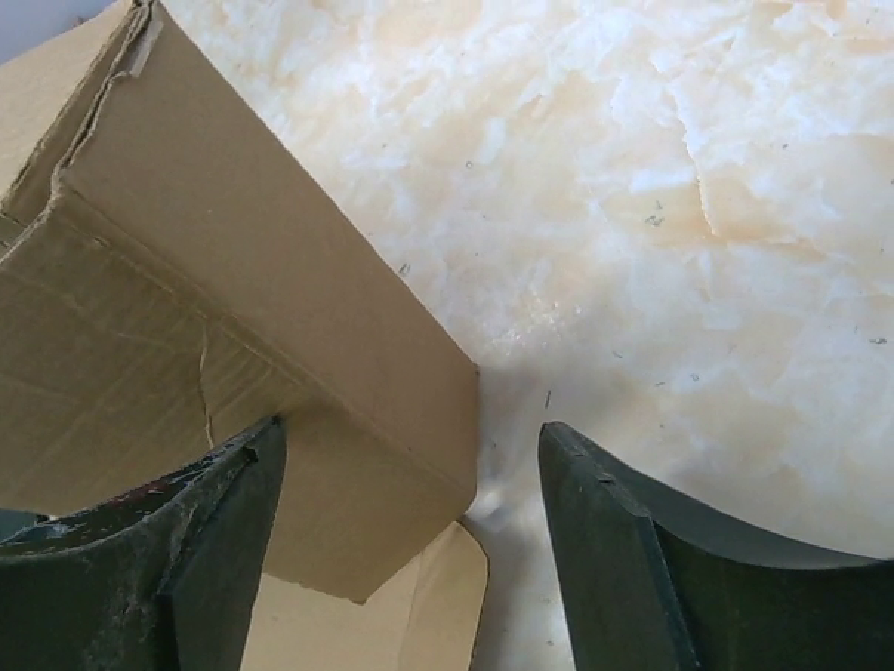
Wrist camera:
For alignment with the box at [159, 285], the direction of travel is left.
